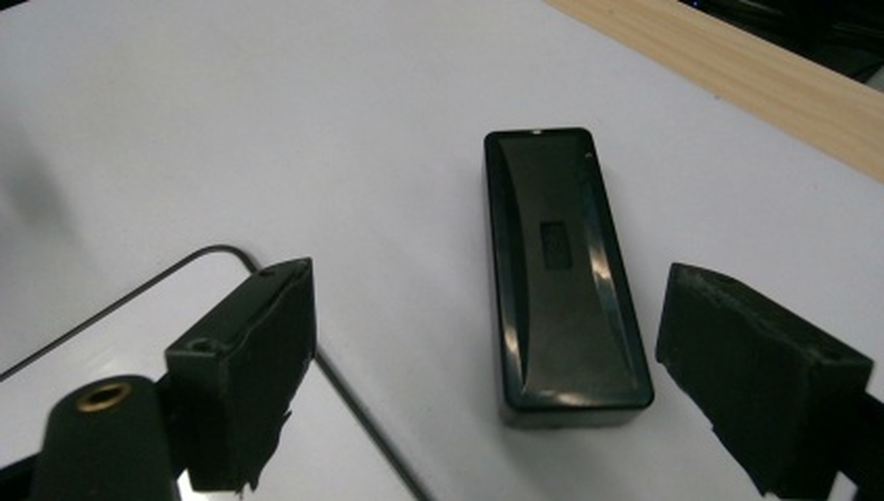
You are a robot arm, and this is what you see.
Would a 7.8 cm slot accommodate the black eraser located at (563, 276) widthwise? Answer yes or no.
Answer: Yes
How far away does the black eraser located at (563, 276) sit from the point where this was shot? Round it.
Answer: 17 cm
